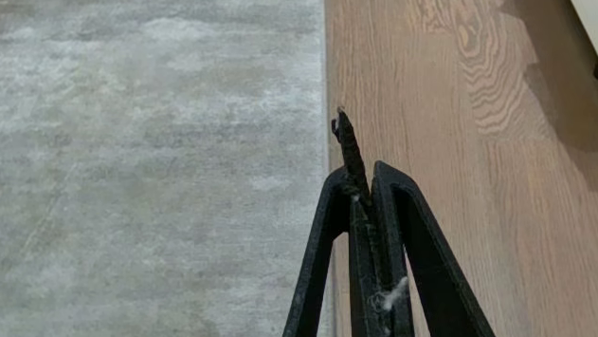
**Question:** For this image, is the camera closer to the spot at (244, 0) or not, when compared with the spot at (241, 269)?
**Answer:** no

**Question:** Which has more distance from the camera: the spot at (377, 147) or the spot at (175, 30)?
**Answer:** spot at (175, 30)

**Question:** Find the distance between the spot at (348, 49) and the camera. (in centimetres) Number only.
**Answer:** 127

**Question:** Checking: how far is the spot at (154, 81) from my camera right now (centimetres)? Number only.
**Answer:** 122

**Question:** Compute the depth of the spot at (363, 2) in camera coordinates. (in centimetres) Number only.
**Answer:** 139

